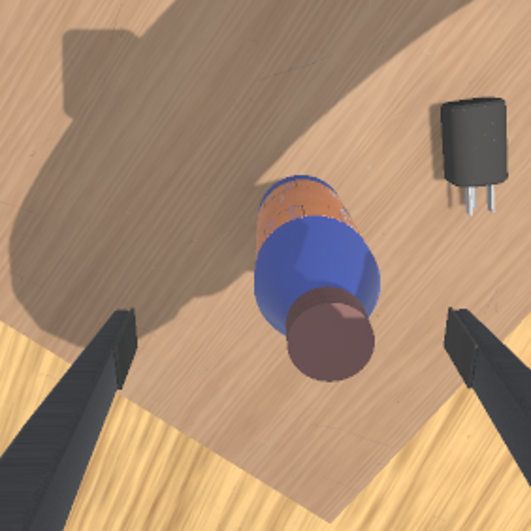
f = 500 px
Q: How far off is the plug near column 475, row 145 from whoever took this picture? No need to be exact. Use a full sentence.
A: The plug near column 475, row 145 appears at a camera distance of 0.27 m.
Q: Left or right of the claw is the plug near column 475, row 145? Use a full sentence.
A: Relative to my fingers, the plug near column 475, row 145 is on my right.
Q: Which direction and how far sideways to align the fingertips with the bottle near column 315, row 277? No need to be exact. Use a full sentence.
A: The off-center distance of the bottle near column 315, row 277 from the gripper centerline is 0.01 m right.
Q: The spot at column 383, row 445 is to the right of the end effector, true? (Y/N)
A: Y.
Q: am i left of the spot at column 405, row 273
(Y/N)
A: Y.
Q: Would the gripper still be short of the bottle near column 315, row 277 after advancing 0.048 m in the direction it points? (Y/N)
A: N.
